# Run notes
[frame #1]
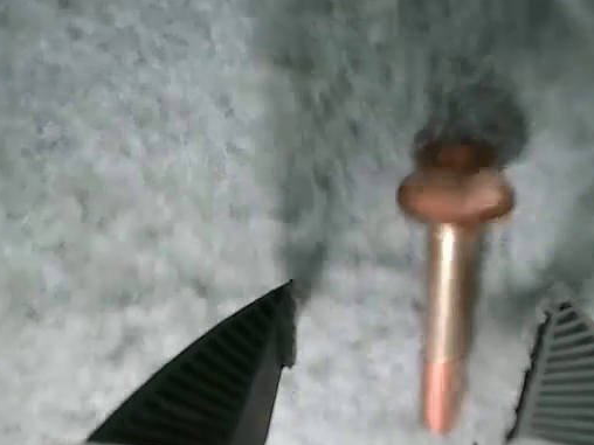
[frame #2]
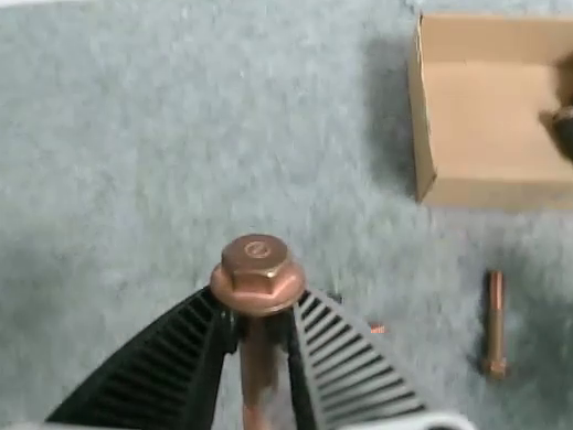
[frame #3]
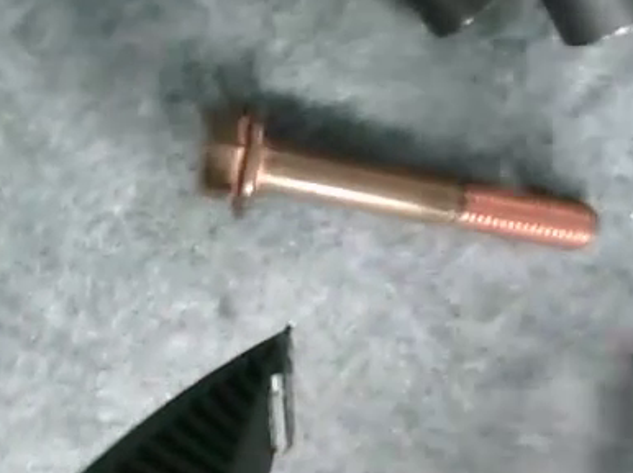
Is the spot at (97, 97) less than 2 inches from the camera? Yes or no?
no
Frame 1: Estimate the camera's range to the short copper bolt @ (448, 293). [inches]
4.3
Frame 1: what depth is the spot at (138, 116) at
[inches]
4.1
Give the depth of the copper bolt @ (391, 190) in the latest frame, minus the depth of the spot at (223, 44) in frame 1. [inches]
1.6
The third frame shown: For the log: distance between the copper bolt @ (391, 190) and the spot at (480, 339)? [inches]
1.7
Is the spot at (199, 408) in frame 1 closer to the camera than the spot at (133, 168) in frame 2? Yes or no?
yes
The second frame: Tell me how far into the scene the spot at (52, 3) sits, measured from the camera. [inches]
19.4
